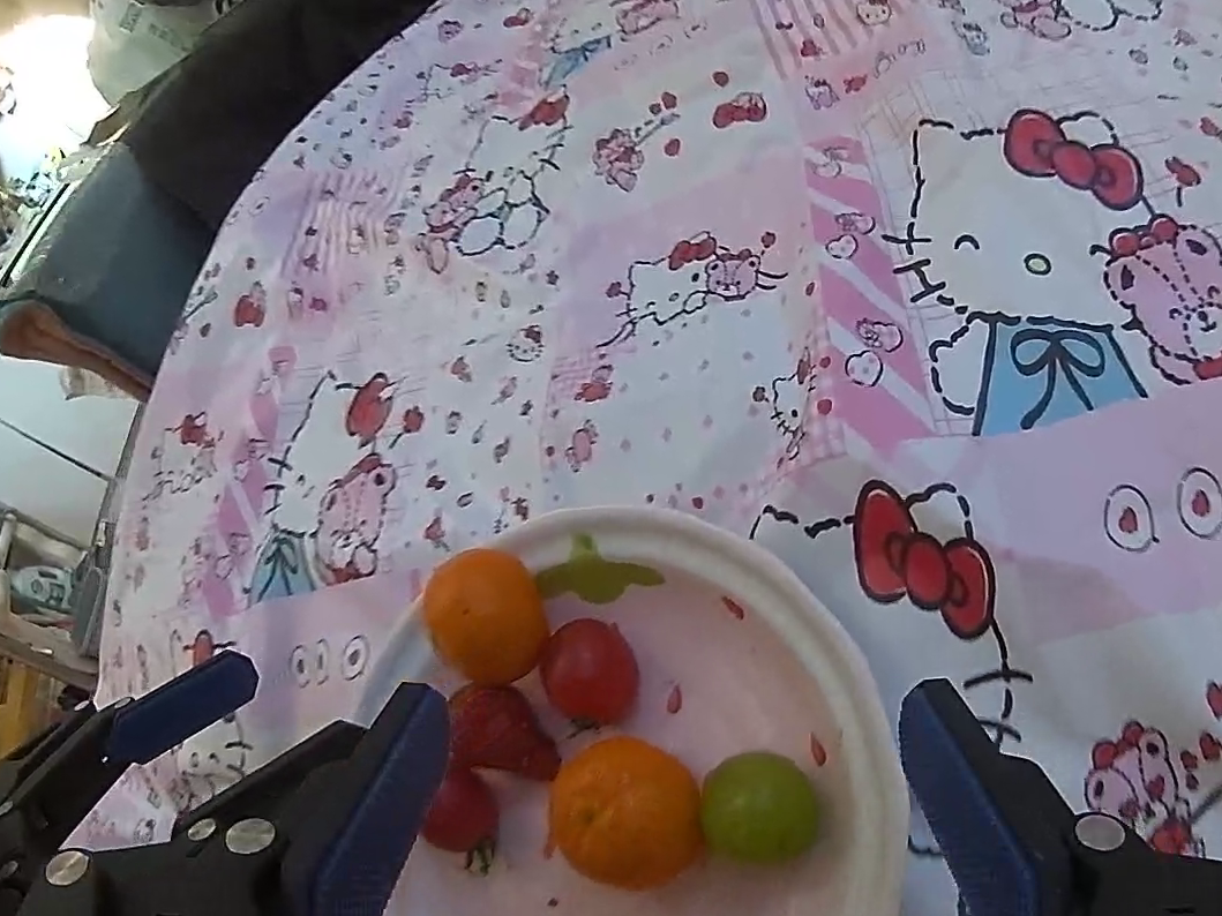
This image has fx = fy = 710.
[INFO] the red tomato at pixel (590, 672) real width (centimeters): 3
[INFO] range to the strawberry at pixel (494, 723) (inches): 9
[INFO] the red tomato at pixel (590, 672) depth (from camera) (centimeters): 21
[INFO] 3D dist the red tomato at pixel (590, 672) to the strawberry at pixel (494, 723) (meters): 0.04
